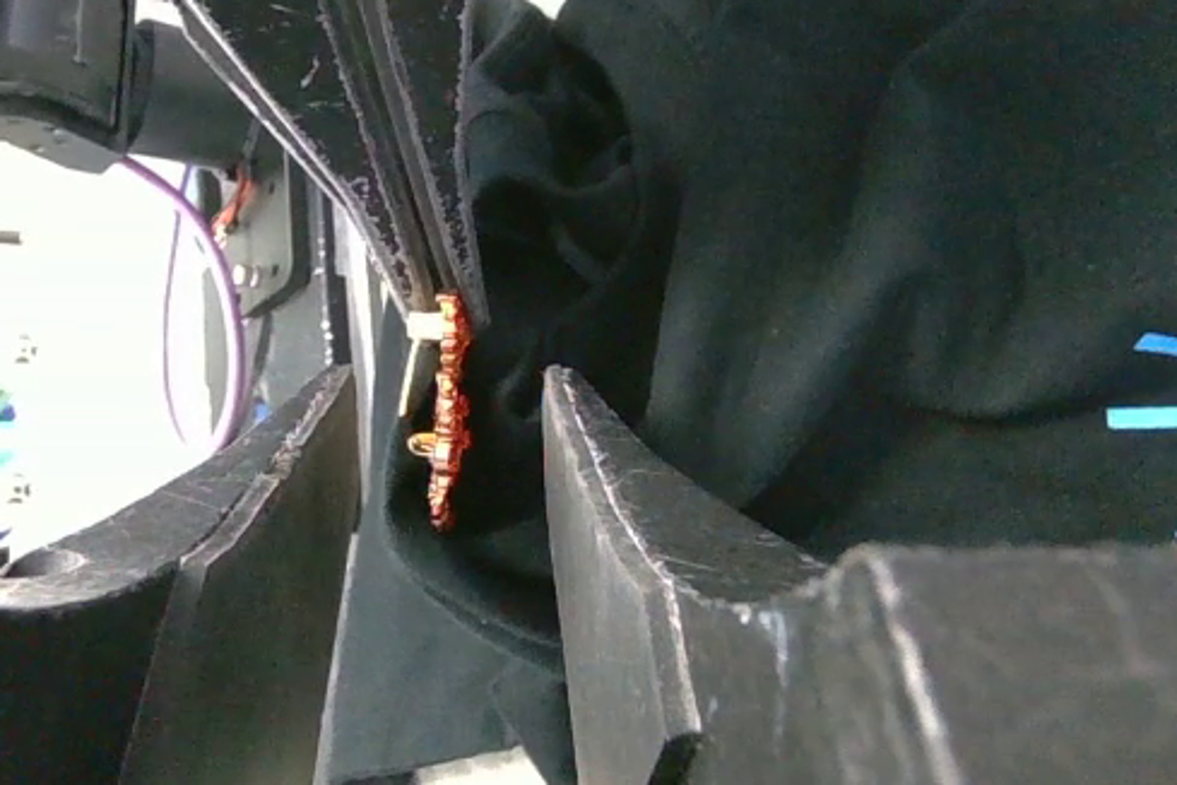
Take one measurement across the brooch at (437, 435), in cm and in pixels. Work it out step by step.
Physical size ≈ 3.9 cm
Opposite edges: (436, 526), (441, 294)
Size in pixels = √((441 − 436)² + (526 − 294)²) = 232 px
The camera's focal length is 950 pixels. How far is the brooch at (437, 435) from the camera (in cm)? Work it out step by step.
Distance = focal length × physical size / size in pixels = 950 × 3.9 / 232 = 16.0 cm
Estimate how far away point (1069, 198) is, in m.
0.148
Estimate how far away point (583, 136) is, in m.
0.221
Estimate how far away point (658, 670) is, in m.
0.053
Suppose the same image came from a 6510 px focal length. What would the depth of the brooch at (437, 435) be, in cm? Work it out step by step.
Distance = focal length × physical size / size in pixels = 6510 × 3.9 / 232 = 109.4 cm
